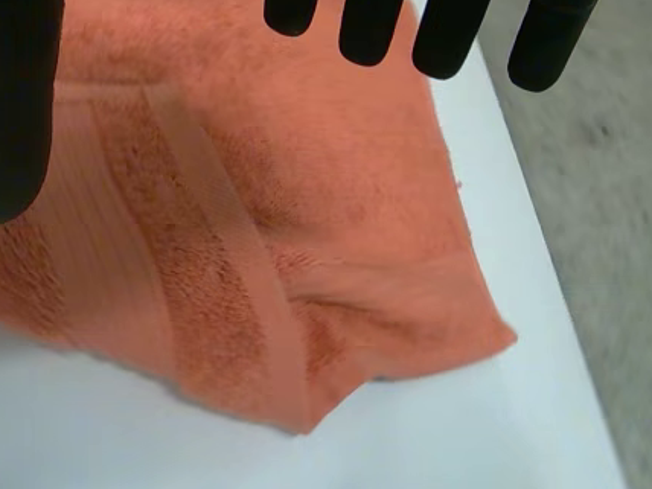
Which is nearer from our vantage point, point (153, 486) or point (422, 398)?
point (153, 486)

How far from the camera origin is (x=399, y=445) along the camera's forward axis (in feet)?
1.08

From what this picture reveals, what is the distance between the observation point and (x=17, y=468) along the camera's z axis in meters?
0.20

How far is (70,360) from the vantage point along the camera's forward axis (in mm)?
213

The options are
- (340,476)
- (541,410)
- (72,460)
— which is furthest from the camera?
(541,410)

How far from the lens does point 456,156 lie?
0.49 m

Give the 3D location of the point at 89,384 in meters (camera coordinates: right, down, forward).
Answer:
(-0.085, 0.050, 0.215)

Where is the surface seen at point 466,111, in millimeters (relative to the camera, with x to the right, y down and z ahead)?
(121, -115, 518)

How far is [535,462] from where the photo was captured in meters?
0.44

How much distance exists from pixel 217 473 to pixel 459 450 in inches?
7.18

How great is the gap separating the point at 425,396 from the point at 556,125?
0.31 meters

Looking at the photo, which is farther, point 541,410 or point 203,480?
point 541,410

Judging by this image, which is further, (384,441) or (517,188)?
(517,188)

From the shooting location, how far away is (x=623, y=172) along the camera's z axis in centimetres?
52.0

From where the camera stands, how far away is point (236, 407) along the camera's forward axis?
25.2 centimetres

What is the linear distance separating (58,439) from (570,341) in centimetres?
45.8

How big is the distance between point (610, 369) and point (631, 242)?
0.375ft

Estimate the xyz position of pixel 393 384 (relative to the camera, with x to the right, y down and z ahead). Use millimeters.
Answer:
(37, 77, 341)

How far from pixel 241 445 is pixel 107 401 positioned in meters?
0.06

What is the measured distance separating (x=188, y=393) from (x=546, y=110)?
1.458 feet

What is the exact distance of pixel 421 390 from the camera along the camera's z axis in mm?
362

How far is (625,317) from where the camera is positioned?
0.54m

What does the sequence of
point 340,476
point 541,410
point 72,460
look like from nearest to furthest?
point 72,460 < point 340,476 < point 541,410
